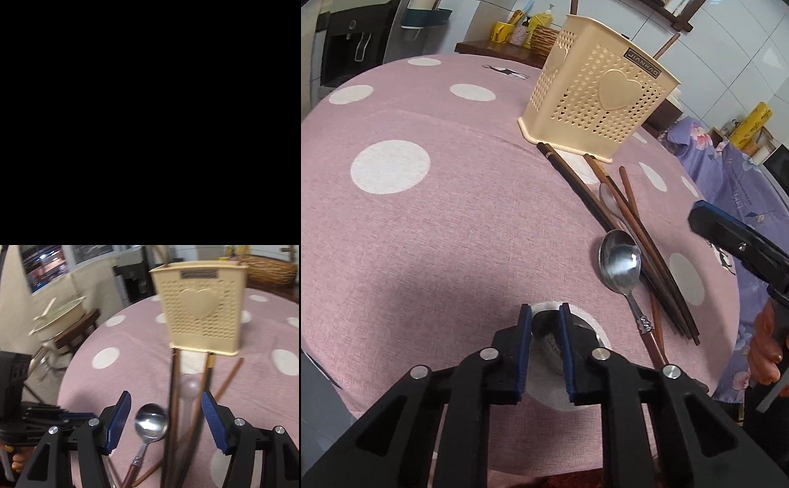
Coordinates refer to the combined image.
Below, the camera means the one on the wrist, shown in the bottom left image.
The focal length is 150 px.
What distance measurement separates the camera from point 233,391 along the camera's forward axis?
184 mm

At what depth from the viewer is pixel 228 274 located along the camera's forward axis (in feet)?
0.458

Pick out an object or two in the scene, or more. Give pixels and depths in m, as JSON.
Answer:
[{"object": "pot", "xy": [58, 320], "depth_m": 0.503}, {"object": "chopsticks", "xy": [173, 416], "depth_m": 0.179}, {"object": "cream perforated holder", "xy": [202, 309], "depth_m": 0.198}, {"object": "pale translucent spoon", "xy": [189, 388], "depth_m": 0.212}]

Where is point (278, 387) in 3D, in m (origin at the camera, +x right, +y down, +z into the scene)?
(0.191, 0.037, 0.157)

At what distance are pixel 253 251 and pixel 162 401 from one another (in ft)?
3.827

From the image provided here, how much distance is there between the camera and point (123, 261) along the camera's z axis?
2.542 feet

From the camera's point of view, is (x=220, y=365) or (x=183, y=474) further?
(x=220, y=365)

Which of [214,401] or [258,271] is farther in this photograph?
[258,271]

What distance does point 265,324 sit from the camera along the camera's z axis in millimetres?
263

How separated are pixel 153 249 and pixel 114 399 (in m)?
0.799

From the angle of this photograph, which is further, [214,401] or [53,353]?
[53,353]

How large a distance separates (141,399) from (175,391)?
5.3 cm

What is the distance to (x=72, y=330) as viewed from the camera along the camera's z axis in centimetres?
49.0

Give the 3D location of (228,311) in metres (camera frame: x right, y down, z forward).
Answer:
(0.113, -0.079, 0.180)

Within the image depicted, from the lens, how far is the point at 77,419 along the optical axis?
174 millimetres

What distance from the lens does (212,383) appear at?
0.673ft

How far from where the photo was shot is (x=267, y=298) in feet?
1.180

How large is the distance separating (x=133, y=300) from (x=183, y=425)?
1.067m
